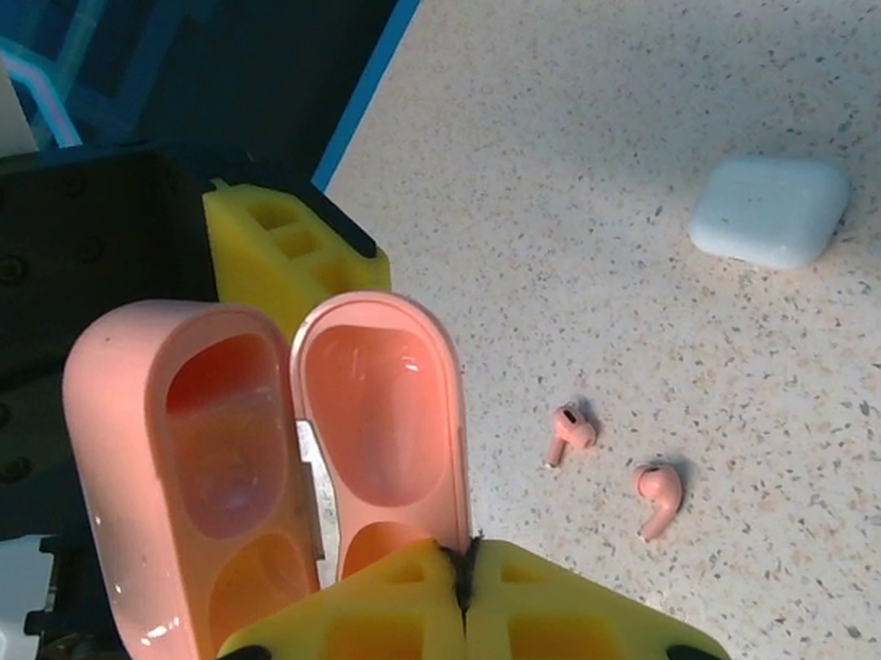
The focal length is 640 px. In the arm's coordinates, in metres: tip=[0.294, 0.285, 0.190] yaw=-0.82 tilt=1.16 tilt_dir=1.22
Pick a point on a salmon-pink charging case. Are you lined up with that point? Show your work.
Salmon-pink charging case: at (374, 415)
Spot straight below the gripper: (466, 576)
Offset right in the picture ≈ 0.004 m
Offset up in the picture ≈ 0.018 m
Picture right, in the arm's axes = (cos(yaw), sin(yaw)) = (cos(-0.82), sin(-0.82)) = (0.682, -0.731)
Picture up, in the arm's axes = (-sin(yaw), cos(yaw)) = (0.731, 0.682)
Move = offset right * picture right + offset up * picture up = 0.004 * (0.682, -0.731) + 0.018 * (0.731, 0.682) = (0.016, 0.009) m
New position = tip + move = (0.294, 0.285) + (0.016, 0.009) = (0.310, 0.294) m
Length of the move = sqrt(0.016^2 + 0.009^2) = 0.018 m
Lined up (within 0.02 m)? 0.018 < 0.02, so yes
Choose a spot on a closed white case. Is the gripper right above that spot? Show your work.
Closed white case: at (769, 208)
Spot straight below the gripper: (466, 576)
Offset right in the picture ≈ 0.013 m
Offset up in the picture ≈ 0.149 m
Picture right, in the arm's axes = (cos(yaw), sin(yaw)) = (cos(-0.82), sin(-0.82)) = (0.682, -0.731)
Picture up, in the arm's axes = (-sin(yaw), cos(yaw)) = (0.731, 0.682)
Move = offset right * picture right + offset up * picture up = 0.013 * (0.682, -0.731) + 0.149 * (0.731, 0.682) = (0.118, 0.092) m
New position = tip + move = (0.294, 0.285) + (0.118, 0.092) = (0.412, 0.377) m
Length of the move = sqrt(0.118^2 + 0.092^2) = 0.150 m
Lined up (within 0.02 m)? 0.150 >= 0.02, so no
